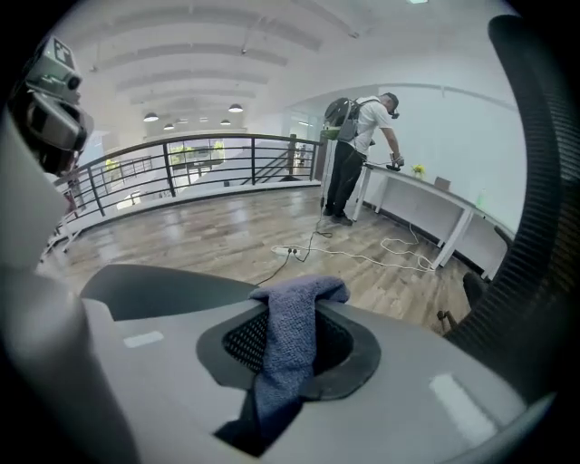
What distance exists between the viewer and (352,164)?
1284 millimetres

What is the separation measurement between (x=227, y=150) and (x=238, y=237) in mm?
1732

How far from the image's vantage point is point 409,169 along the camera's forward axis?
1.458m

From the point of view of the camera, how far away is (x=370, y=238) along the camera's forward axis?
4.579 ft

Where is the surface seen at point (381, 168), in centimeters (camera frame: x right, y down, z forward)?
(95.2, -68.4, 125.0)

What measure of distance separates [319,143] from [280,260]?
2874 millimetres

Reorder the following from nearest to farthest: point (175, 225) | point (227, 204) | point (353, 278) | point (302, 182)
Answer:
point (353, 278)
point (175, 225)
point (227, 204)
point (302, 182)

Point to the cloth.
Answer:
(293, 335)

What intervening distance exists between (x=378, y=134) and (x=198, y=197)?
10.071 feet

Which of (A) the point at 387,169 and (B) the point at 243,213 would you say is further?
(B) the point at 243,213

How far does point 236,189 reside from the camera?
2308 mm

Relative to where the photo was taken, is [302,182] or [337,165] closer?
[337,165]

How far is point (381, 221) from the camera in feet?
5.867

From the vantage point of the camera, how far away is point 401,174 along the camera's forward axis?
1.091 metres

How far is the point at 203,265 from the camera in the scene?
92.5 centimetres

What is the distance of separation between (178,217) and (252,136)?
1.734 meters

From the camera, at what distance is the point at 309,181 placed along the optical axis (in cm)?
310.8

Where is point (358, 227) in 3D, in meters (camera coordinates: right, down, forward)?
(0.817, -0.055, 1.607)
